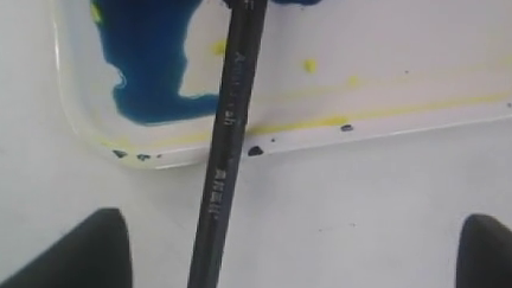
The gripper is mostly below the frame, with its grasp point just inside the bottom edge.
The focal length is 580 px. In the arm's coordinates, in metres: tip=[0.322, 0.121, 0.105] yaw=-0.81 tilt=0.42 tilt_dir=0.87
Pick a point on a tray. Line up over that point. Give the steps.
Tray: at (390, 103)
Going straight down, the gripper lands at: (301, 230)
Gap right in the image ≈ 0.033 m
Gap up in the image ≈ 0.050 m
Image right, in the arm's axes = (cos(yaw), sin(yaw)) = (cos(-0.81), sin(-0.81)) = (0.689, -0.724)
Image up, in the arm's axes = (-sin(yaw), cos(yaw)) = (0.724, 0.689)
Move = gap right · image right + gap up · image up = 0.033 · (0.689, -0.724) + 0.050 · (0.724, 0.689) = (0.059, 0.011) m
New position = tip + move = (0.322, 0.121) + (0.059, 0.011) = (0.381, 0.132) m
Length of the move = √(0.059² + 0.011²) = 0.060 m
Lined up to begin with (within 0.02 m)? 0.060 ≥ 0.02, so no
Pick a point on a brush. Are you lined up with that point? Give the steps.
Brush: at (218, 168)
Going straight down, the gripper lands at: (301, 230)
Gap right in the image ≈ -0.031 m
Gap up in the image ≈ 0.023 m
Image right, in the arm's axes = (cos(yaw), sin(yaw)) = (cos(-0.81), sin(-0.81)) = (0.689, -0.724)
Image up, in the arm's axes = (-sin(yaw), cos(yaw)) = (0.724, 0.689)
Move = gap right · image right + gap up · image up = -0.031 · (0.689, -0.724) + 0.023 · (0.724, 0.689) = (-0.005, 0.038) m
New position = tip + move = (0.322, 0.121) + (-0.005, 0.038) = (0.317, 0.159) m
Length of the move = √((-0.005)² + 0.038²) = 0.038 m
Lined up (within 0.02 m)? 0.038 ≥ 0.02, so no
